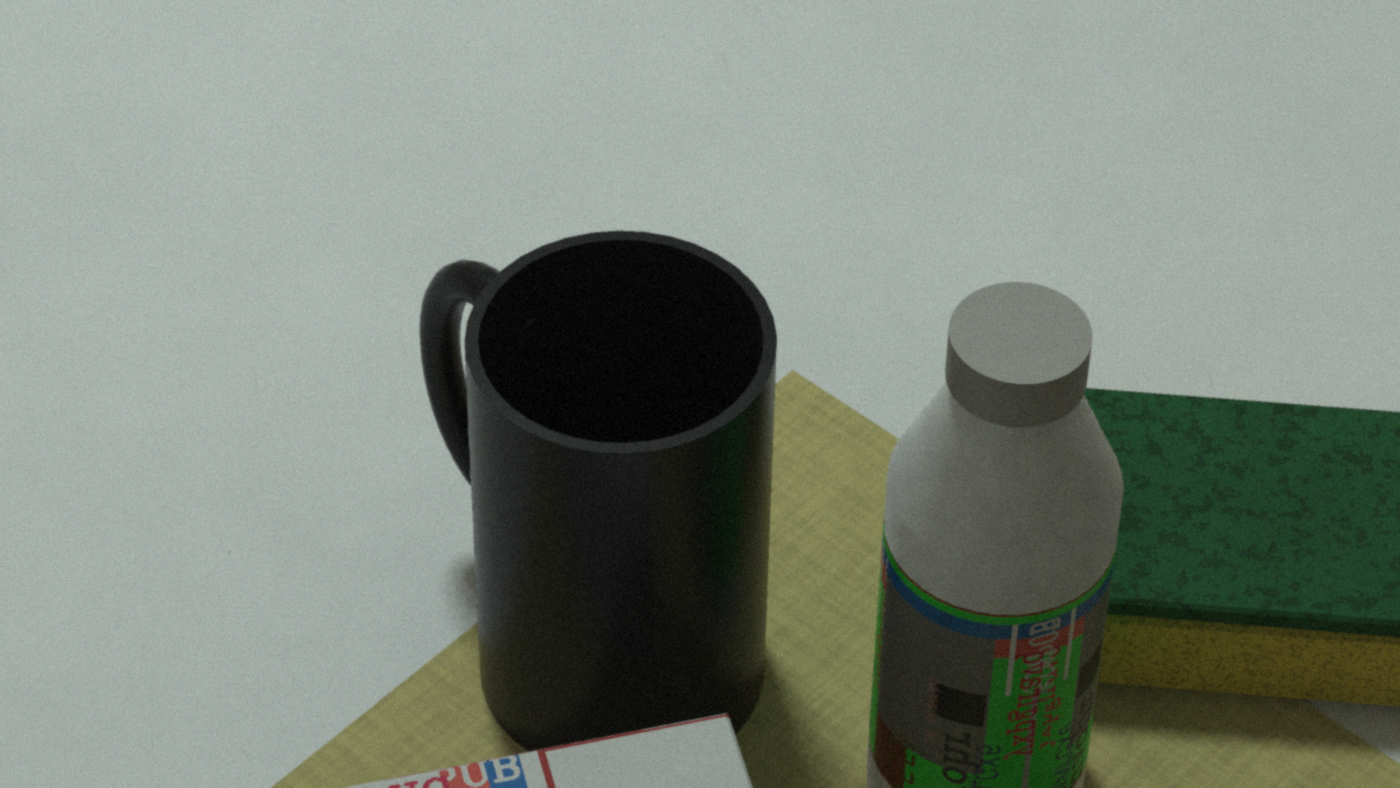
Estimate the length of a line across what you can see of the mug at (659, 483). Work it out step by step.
Actual size ≈ 6.8 cm
Opposite edges: (472, 499), (771, 474)
Apparent size = √((771 - 472)² + (499 - 474)²) = 300 px
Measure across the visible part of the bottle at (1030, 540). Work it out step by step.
Actual size ≈ 5.0 cm
Opposite edges: (883, 530), (1115, 546)
Apparent size = √((1115 - 883)² + (546 - 530)²) = 233 px
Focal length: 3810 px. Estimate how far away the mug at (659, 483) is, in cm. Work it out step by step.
Depth = focal length · actual size / apparent size = 3810 · 6.8 / 300 = 86.4 cm
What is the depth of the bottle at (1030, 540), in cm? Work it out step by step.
Depth = focal length · actual size / apparent size = 3810 · 5.0 / 233 = 81.8 cm
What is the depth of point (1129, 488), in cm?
92.3
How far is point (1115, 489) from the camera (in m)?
0.82
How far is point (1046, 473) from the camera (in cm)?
80.2
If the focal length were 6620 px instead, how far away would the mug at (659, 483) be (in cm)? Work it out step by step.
Depth = focal length · actual size / apparent size = 6620 · 6.8 / 300 = 150.1 cm
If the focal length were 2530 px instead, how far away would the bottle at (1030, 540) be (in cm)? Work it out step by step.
Depth = focal length · actual size / apparent size = 2530 · 5.0 / 233 = 54.3 cm
